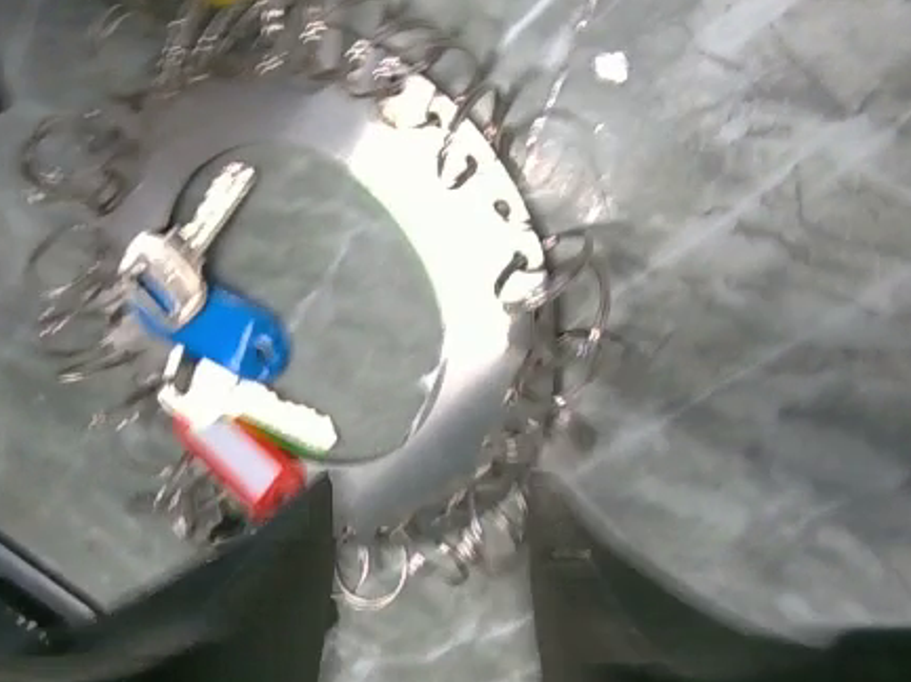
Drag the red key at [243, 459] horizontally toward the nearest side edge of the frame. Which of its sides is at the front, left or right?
left
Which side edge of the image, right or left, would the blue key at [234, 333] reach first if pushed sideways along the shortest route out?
left
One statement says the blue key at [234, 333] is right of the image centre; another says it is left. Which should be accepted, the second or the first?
the second
